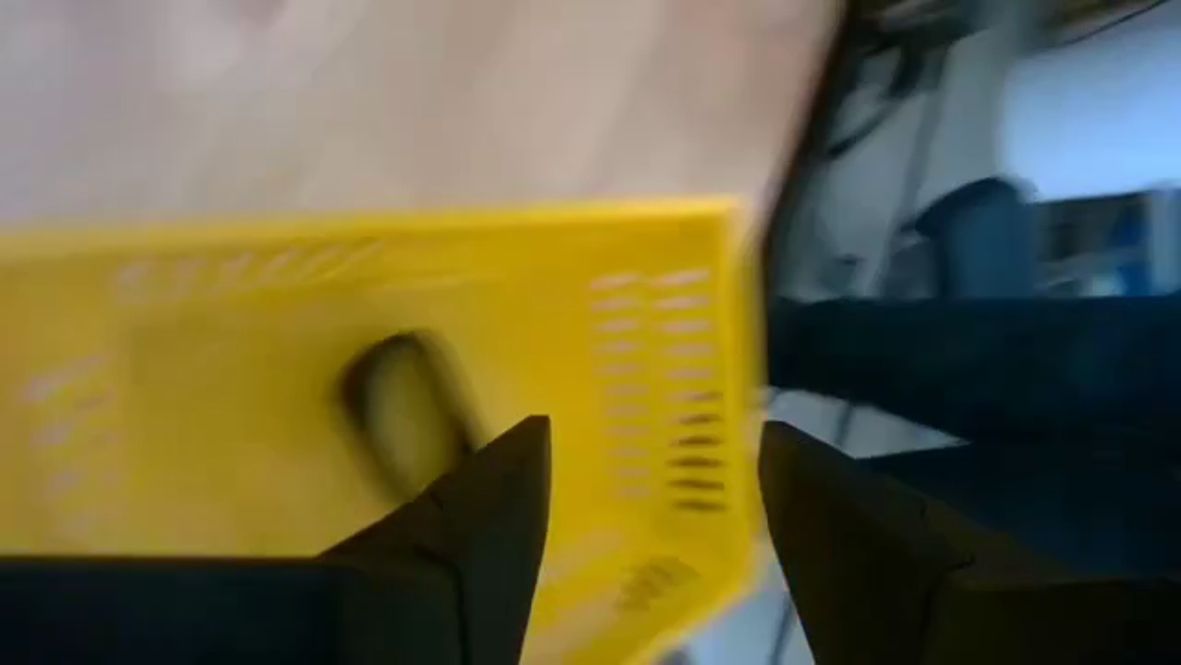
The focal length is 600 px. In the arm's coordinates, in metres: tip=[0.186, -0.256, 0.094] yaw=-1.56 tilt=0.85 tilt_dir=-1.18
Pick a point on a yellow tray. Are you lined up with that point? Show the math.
Yellow tray: at (526, 351)
Where the gripper would land, going straight down: (433, 399)
Error right in the image ≈ 0.032 m
Error up in the image ≈ 0.011 m
Image right, in the arm's axes = (cos(yaw), sin(yaw)) = (cos(-1.56), sin(-1.56)) = (0.011, -1.000)
Image up, in the arm's axes = (-sin(yaw), cos(yaw)) = (1.000, 0.011)
Move = error right × image right + error up × image up = 0.032 × (0.011, -1.000) + 0.011 × (1.000, 0.011) = (0.011, -0.032) m
Target = tip + move = (0.186, -0.256) + (0.011, -0.032) = (0.197, -0.288) m
Distance to move = √(0.011² + (-0.032)²) = 0.034 m
Lined up (within 0.02 m)? 0.034 ≥ 0.02, so no
